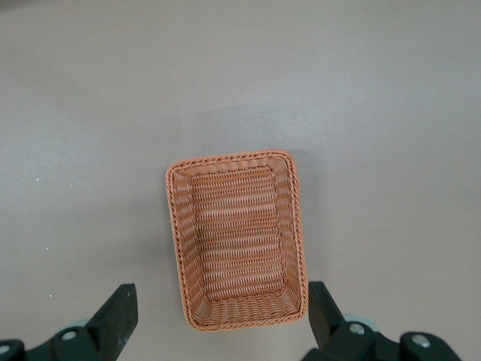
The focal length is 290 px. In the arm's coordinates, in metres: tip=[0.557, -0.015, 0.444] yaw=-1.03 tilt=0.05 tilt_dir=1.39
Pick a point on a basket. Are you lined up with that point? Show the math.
Basket: pixel (234, 202)
Going straight down, the gripper lands at: (242, 192)
Gap right in the picture: about -0.016 m
Gap up in the picture: about -0.021 m
Picture right, in the arm's axes = (cos(yaw), sin(yaw)) = (cos(-1.03), sin(-1.03)) = (0.515, -0.857)
Picture up, in the arm's axes = (-sin(yaw), cos(yaw)) = (0.857, 0.515)
Move = gap right * picture right + gap up * picture up = -0.016 * (0.515, -0.857) + (-0.021) * (0.857, 0.515) = (-0.026, 0.003) m
Goal = tip + move = (0.557, -0.015) + (-0.026, 0.003) = (0.531, -0.012) m
Length of the move = sqrt((-0.026)^2 + 0.003^2) = 0.026 m
Lined up (within 0.02 m)? 0.026 >= 0.02, so no
